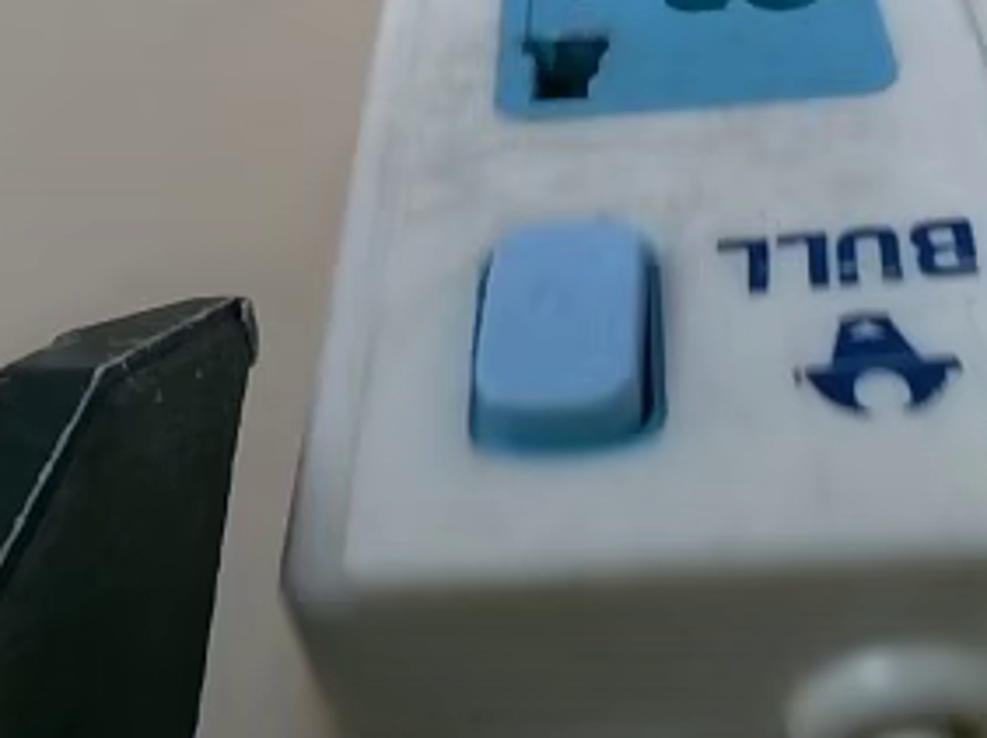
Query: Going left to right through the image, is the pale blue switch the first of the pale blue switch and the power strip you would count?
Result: Yes
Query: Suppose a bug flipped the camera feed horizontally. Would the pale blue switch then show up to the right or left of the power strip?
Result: Right
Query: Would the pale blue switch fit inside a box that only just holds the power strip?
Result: Yes
